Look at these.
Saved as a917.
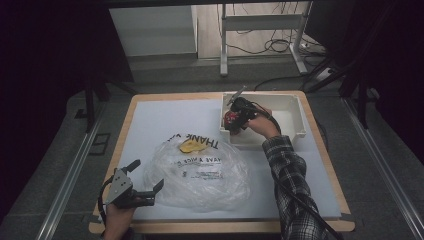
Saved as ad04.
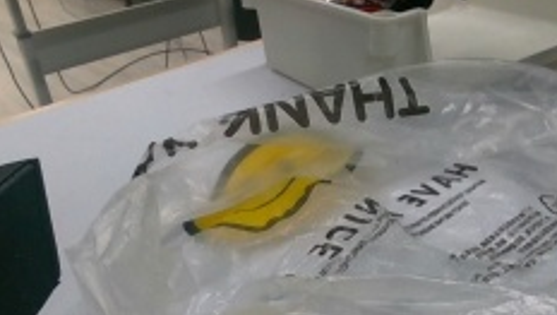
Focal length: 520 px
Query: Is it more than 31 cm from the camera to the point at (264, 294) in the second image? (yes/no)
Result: No
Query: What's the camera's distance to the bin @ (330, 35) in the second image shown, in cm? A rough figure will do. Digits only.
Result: 39
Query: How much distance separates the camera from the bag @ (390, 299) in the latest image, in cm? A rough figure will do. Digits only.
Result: 22
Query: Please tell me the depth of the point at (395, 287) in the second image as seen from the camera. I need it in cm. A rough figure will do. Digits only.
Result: 22
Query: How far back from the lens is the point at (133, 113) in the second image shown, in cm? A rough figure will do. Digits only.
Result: 43
